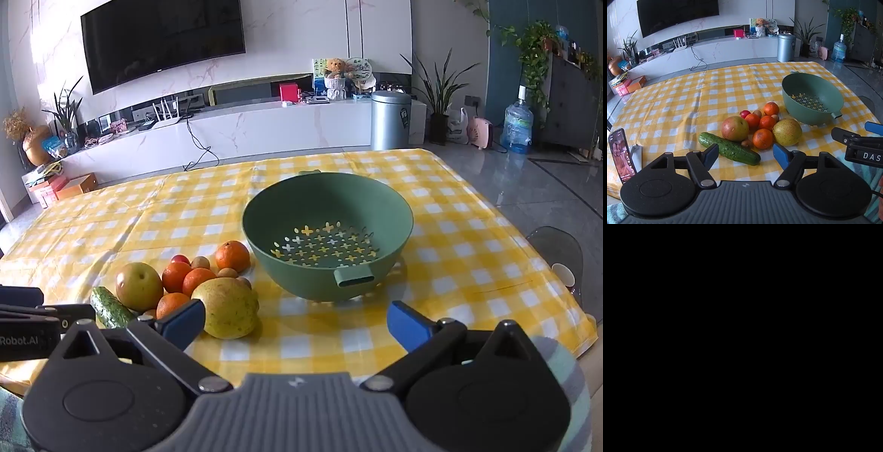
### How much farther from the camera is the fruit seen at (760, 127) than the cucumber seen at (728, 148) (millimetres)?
roughly 46 millimetres

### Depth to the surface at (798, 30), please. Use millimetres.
roughly 1697 millimetres

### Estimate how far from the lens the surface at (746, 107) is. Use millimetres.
roughly 400 millimetres

